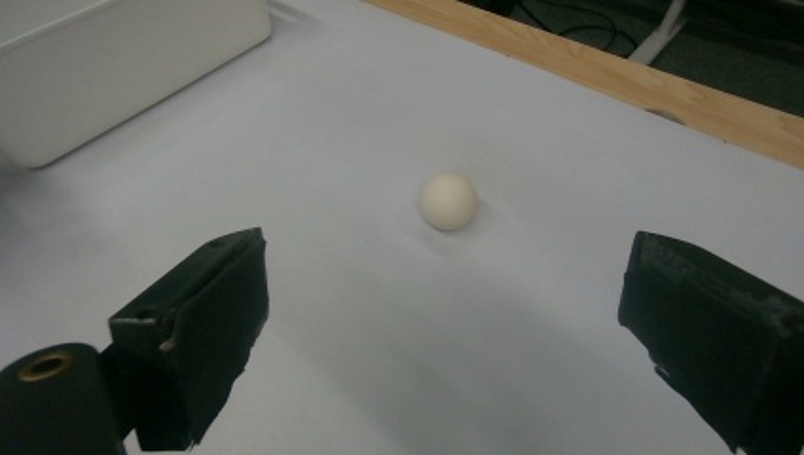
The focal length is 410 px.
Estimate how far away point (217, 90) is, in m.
0.394
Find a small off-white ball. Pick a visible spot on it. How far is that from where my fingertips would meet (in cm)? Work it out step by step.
Where the fingertips would meet: pixel (433, 258), depth ≈ 11.2 cm
Small off-white ball: pixel (448, 196), depth ≈ 26.4 cm
Ahead = object depth − fingertip depth = 26.4 − 11.2 = 15.2 cm
Right of the fingertips ≈ 2.2 cm
Down from the fingertips ≈ -2.9 cm
Straight-line distance = √(ahead² + right² + down²) = √(15.2² + 2.2² + (-2.9)²) = 15.6 cm
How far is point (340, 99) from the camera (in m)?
0.378
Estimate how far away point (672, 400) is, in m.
0.221
